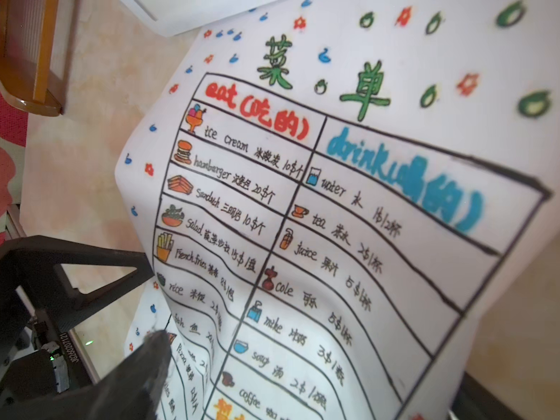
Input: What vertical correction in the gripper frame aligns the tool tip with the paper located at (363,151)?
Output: up 6.3 cm
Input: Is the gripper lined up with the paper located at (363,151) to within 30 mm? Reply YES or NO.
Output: NO
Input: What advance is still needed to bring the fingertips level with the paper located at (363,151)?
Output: 3.7 cm
